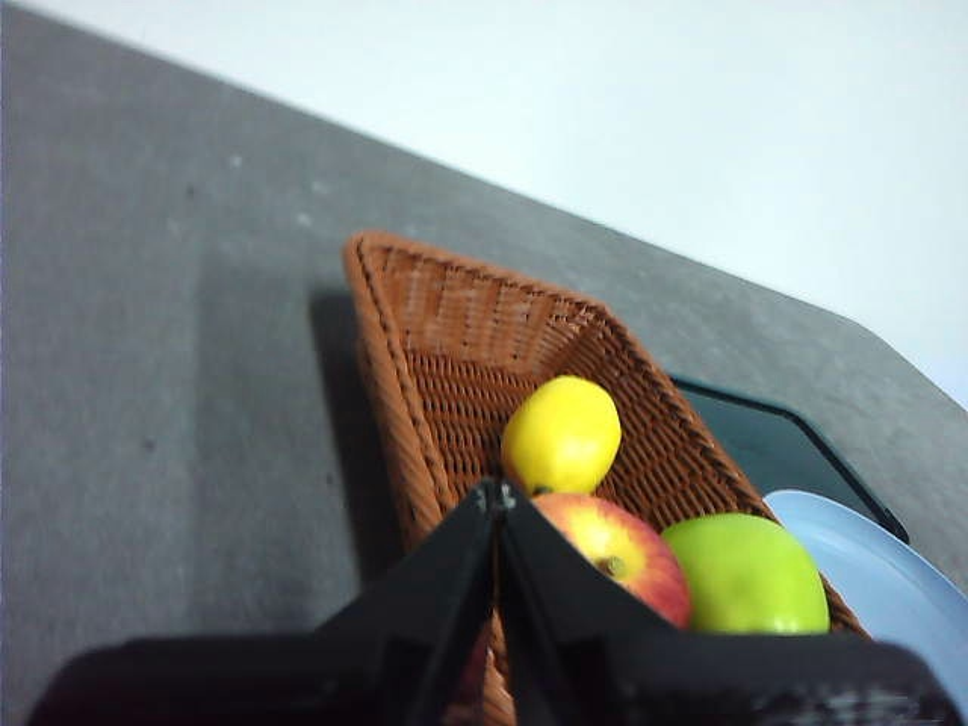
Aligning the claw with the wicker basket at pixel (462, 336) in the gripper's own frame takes 2cm to the left and 6cm down.
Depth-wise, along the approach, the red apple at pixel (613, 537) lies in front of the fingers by 10cm.
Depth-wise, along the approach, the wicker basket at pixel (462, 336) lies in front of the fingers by 30cm.
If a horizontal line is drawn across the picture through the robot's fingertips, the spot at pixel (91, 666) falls below it.
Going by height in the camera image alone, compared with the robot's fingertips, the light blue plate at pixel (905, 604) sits lower.
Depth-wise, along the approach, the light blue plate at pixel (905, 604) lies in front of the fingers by 26cm.
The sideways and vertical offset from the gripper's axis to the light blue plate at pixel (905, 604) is 27cm to the right and 23cm down.
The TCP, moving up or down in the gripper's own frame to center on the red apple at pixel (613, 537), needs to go 7cm down.
